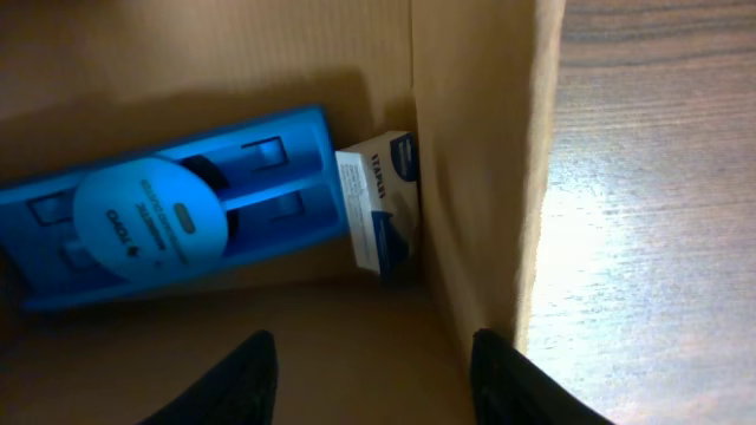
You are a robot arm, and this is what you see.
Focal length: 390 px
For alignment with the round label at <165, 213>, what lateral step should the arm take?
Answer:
Left: 3.1 in.
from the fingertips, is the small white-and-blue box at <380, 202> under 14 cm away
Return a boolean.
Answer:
True
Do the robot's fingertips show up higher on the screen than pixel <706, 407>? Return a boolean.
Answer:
True.
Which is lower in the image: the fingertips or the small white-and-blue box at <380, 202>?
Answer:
The fingertips.
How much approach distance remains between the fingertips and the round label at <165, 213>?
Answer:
2.2 in.
